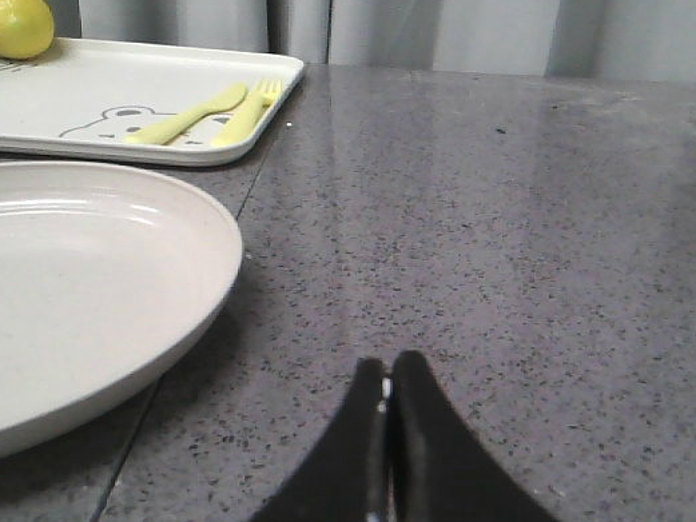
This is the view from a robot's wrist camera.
Operator: Tell me the gap between the fingertips and the plate @ (100, 267).
Robot: 22.1 centimeters
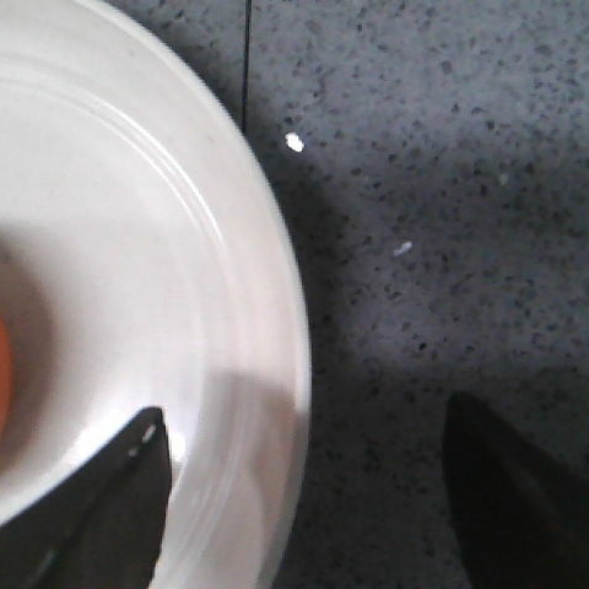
Operator: Tell me the gap between the fingertips and the plate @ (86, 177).
Robot: 9.6 centimeters
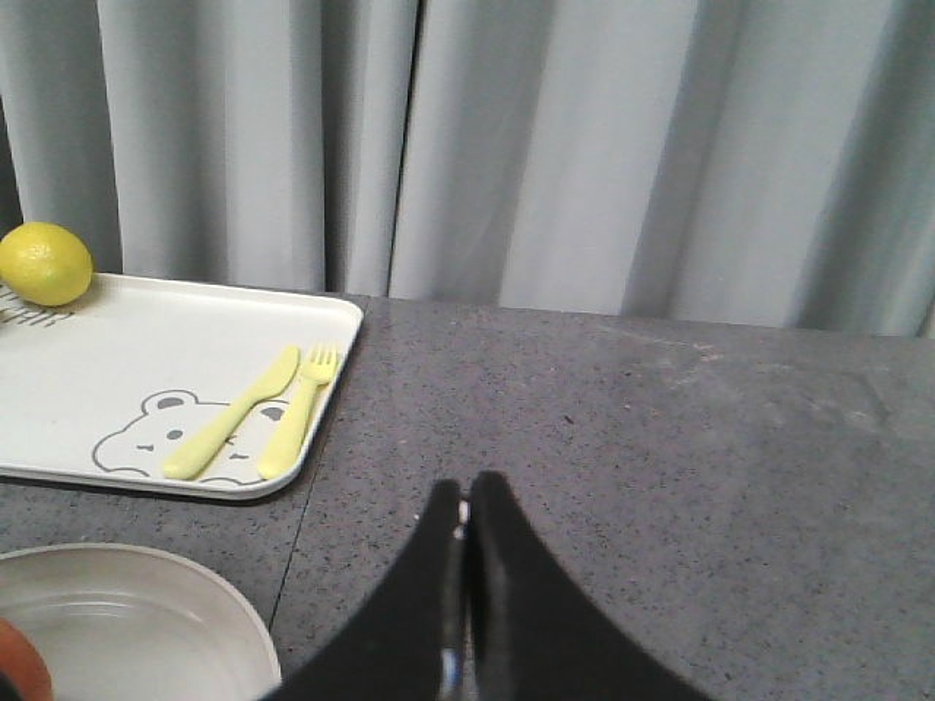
Operator: Tell me the gap between the fingertips and the plate @ (127, 621).
Robot: 28.7 centimeters
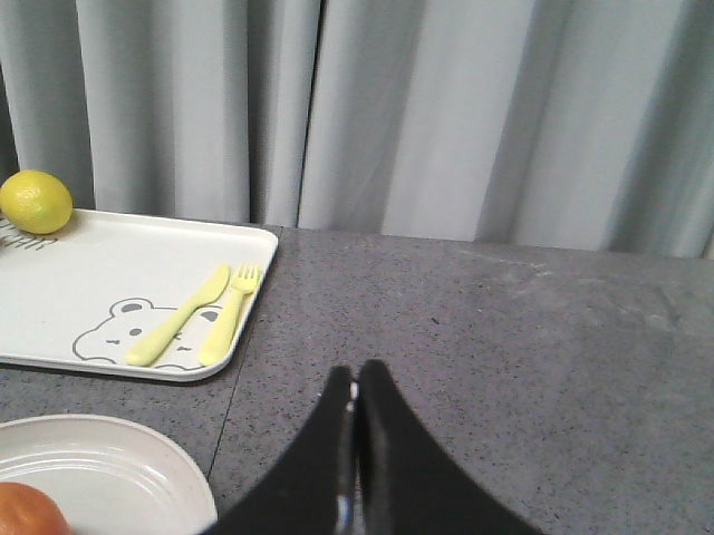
Operator: Tell me the gap between the fingertips and the plate @ (117, 478).
Robot: 27.6 centimeters
